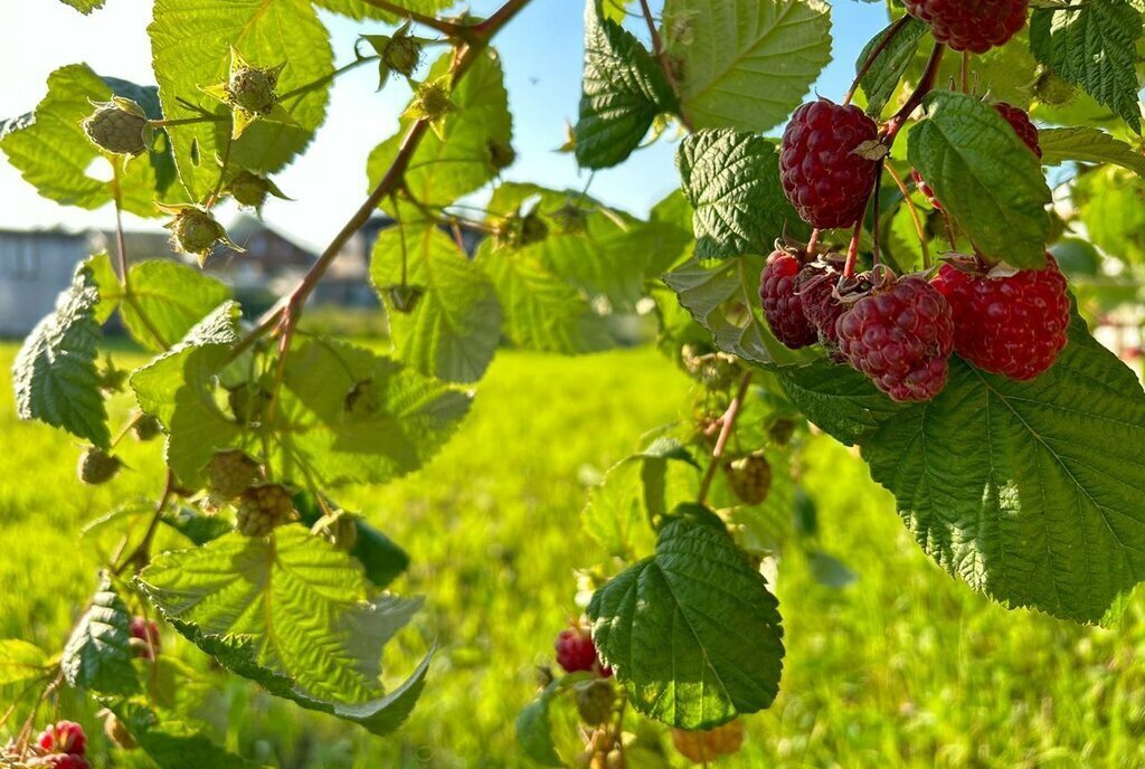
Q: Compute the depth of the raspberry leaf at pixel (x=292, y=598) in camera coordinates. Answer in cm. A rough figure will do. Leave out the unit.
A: 32
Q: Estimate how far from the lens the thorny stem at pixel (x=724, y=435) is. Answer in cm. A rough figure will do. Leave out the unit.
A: 33
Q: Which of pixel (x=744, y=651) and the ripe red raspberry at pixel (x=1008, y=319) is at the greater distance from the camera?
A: pixel (x=744, y=651)
